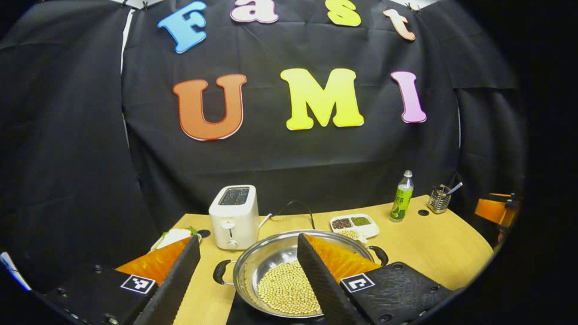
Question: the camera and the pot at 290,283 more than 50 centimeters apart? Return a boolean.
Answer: False

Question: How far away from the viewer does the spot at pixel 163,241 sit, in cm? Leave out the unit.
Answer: 40.5

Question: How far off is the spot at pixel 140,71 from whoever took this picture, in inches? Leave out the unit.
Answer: 22.2

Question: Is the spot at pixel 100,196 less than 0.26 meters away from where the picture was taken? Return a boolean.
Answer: False

